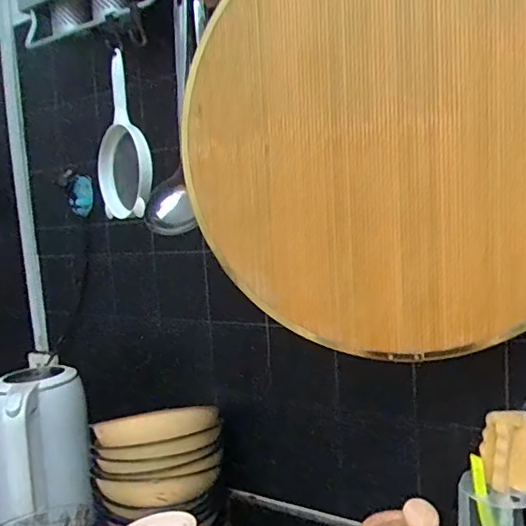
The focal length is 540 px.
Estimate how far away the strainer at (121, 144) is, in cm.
71.9
